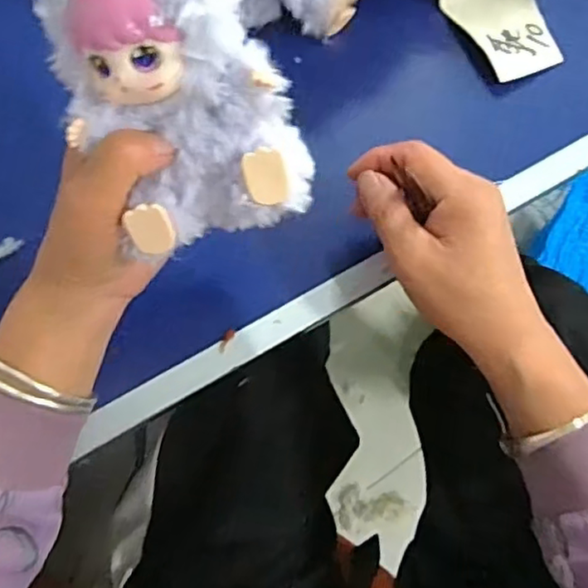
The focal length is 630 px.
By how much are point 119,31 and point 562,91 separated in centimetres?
34.3

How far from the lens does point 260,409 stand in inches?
18.40

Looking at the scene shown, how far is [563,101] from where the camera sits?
0.444 meters

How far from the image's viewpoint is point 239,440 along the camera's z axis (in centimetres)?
46.5

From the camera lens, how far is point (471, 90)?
43.9cm

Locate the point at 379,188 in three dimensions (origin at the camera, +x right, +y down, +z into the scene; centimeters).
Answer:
(4.8, -6.3, 35.0)

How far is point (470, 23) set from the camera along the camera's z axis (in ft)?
1.488

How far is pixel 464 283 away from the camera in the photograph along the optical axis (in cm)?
33.0

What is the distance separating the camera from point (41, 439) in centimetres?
32.8

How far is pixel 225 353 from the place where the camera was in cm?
39.1

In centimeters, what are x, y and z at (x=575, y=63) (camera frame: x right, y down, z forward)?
(21.2, -17.7, 45.5)

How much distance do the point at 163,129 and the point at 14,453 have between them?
0.174 m

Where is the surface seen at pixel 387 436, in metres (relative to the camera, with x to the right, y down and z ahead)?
(0.128, 0.186, 0.911)

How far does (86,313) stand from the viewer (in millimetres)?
317

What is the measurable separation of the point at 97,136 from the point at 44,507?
190 mm
